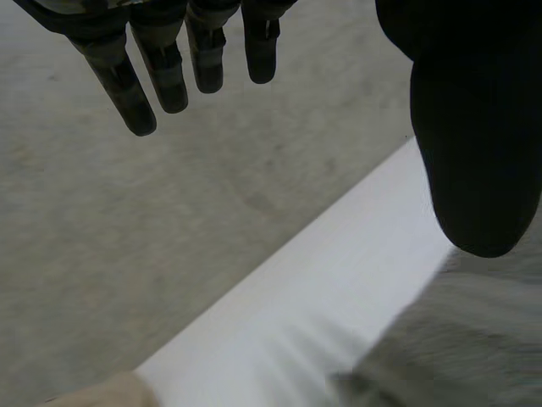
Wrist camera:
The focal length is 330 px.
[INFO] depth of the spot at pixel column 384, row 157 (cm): 77
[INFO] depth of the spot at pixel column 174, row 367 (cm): 49
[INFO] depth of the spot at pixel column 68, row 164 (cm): 57
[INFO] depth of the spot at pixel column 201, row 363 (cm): 45
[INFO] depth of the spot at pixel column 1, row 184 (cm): 54
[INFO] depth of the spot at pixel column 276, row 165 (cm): 69
